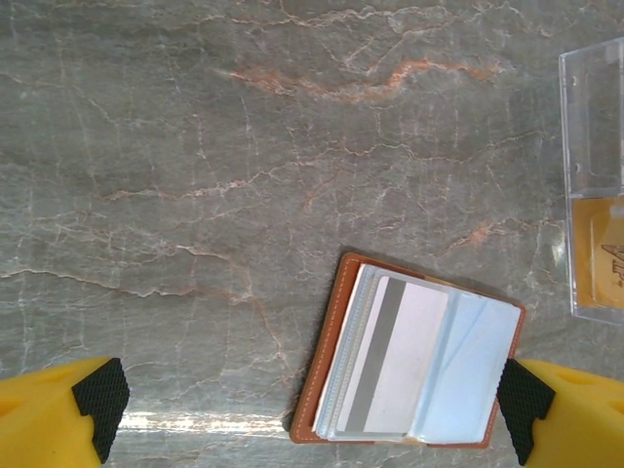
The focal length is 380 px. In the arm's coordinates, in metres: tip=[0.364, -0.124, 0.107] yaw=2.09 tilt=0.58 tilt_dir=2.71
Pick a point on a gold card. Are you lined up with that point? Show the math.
Gold card: pixel (597, 216)
Spot straight below the gripper: (216, 288)
Error right in the picture ≈ 0.270 m
Error up in the picture ≈ 0.022 m
Picture right, in the arm's axes = (cos(yaw), sin(yaw)) = (cos(2.09), sin(2.09)) = (-0.496, 0.868)
Picture up, in the arm's axes = (-sin(yaw), cos(yaw)) = (-0.868, -0.496)
Move = error right * picture right + error up * picture up = 0.270 * (-0.496, 0.868) + 0.022 * (-0.868, -0.496) = (-0.153, 0.223) m
Target = tip + move = (0.364, -0.124) + (-0.153, 0.223) = (0.211, 0.099) m
Distance to move = sqrt((-0.153)^2 + 0.223^2) = 0.270 m
Lined up (within 0.02 m)? 0.270 >= 0.02, so no
